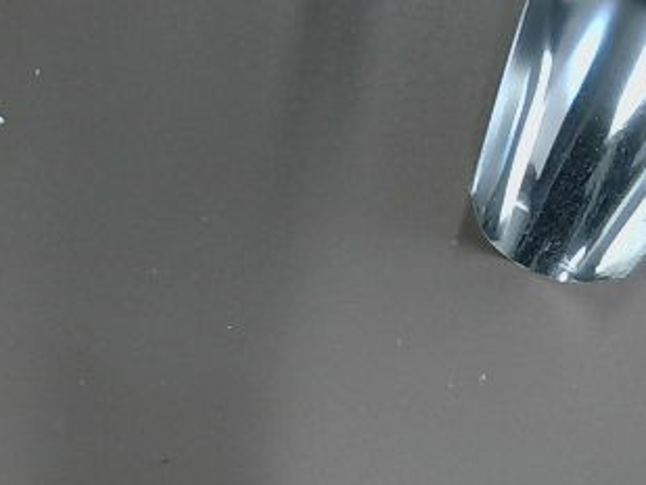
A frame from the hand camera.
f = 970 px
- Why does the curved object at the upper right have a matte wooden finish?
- It does not; its finish is shiny and metallic.
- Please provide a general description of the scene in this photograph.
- The photograph shows a largely empty, dull grey-brown surface with a few small light specks scattered across it. A shiny, curved metallic piece with a rounded end extends into view from the upper right corner. Soft shadows fall across parts of the surface.
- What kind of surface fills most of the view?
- A plain, dull grey-brown surface.
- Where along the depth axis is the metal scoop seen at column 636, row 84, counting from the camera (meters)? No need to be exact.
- 0.35 m
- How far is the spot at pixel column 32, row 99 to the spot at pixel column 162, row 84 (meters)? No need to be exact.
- 0.05 m
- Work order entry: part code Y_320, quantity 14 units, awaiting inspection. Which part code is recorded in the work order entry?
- Y_320
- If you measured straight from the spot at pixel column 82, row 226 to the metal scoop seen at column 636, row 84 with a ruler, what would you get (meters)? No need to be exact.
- 0.22 m
